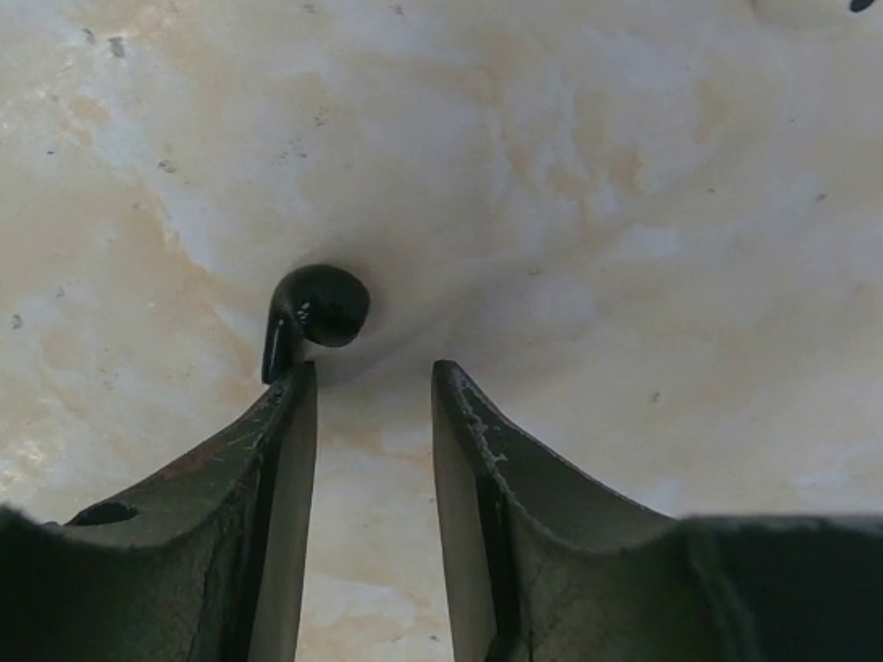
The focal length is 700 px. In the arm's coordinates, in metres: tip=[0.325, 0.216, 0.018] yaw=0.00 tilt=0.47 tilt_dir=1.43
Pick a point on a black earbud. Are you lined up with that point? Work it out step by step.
Black earbud: at (318, 305)
Going straight down, the gripper lands at: (373, 368)
Offset right in the image: about -0.011 m
Offset up in the image: about 0.019 m
Image right, in the arm's axes = (cos(yaw), sin(yaw)) = (cos(0.00), sin(0.00)) = (1.000, 0.000)
Image up, in the arm's axes = (-sin(yaw), cos(yaw)) = (0.000, 1.000)
Move = offset right * image right + offset up * image up = -0.011 * (1.000, 0.000) + 0.019 * (0.000, 1.000) = (-0.011, 0.019) m
New position = tip + move = (0.325, 0.216) + (-0.011, 0.019) = (0.314, 0.235) m
Distance to move = sqrt((-0.011)^2 + 0.019^2) = 0.022 m
Lined up (within 0.02 m)? 0.022 >= 0.02, so no
